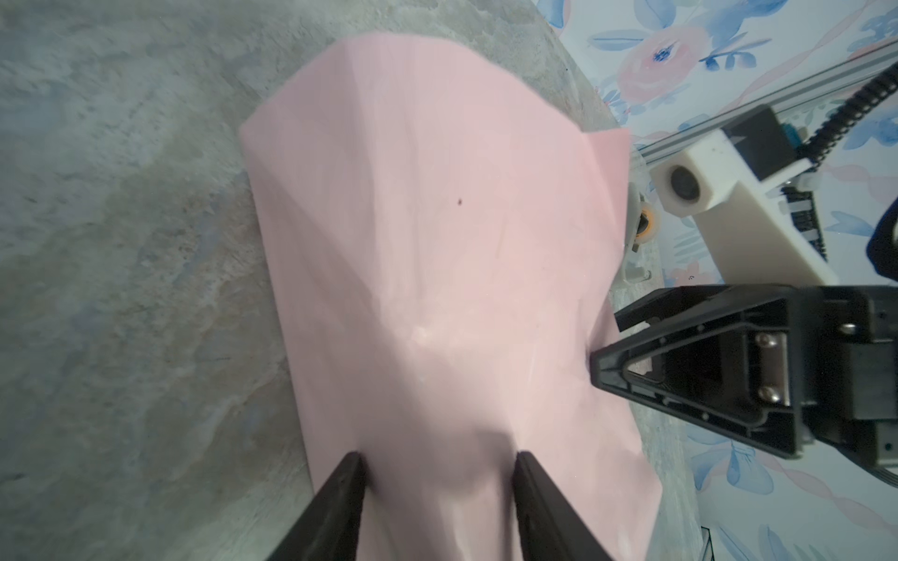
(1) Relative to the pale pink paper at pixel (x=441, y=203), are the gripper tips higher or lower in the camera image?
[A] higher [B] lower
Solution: [B] lower
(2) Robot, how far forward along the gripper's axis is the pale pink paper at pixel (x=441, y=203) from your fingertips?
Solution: 1.5 cm.
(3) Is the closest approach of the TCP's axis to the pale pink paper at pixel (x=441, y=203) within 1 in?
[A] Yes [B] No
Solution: [B] No
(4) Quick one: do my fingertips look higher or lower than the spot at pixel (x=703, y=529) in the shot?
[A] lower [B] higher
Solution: [B] higher
